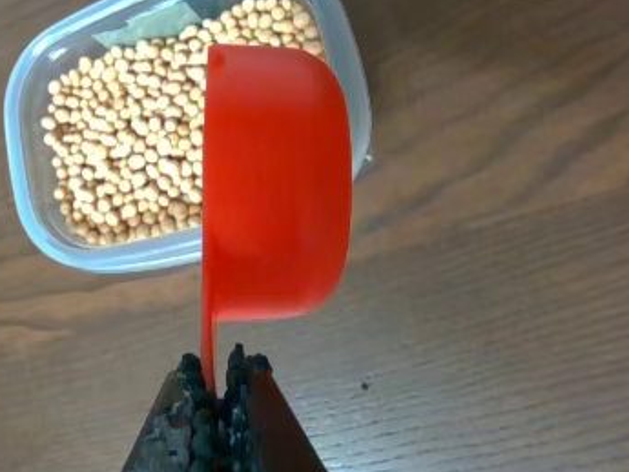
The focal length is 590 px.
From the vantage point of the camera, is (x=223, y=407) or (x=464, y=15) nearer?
(x=223, y=407)

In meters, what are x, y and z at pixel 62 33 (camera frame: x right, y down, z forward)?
(-0.113, -0.091, 0.247)

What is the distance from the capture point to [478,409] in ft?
0.915

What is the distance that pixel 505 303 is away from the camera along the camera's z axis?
10.94 inches

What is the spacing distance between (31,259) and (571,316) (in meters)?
0.278

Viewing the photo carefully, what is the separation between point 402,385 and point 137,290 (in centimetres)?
14.3

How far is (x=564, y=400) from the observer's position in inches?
10.72

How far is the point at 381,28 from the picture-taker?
0.958 feet

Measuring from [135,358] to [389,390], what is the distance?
132 mm

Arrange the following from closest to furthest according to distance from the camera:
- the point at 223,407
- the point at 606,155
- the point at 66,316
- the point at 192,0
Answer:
the point at 223,407 < the point at 192,0 < the point at 606,155 < the point at 66,316

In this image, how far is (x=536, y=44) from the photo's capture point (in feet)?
0.913

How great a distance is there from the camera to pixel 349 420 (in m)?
0.290

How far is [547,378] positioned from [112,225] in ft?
0.648

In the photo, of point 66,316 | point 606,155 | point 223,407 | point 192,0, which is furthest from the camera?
point 66,316

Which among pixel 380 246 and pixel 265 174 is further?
pixel 380 246

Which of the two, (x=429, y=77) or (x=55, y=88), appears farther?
(x=429, y=77)

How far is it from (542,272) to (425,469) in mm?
101

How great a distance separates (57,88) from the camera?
0.862ft

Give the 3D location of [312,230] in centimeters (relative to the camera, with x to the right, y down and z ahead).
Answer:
(-0.1, -0.1, 10.1)

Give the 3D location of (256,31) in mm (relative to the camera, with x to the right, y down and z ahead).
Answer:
(-25, -88, 251)

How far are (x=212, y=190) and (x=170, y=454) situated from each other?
0.135 feet

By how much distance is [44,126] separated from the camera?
262mm

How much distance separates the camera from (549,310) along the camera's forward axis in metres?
0.274
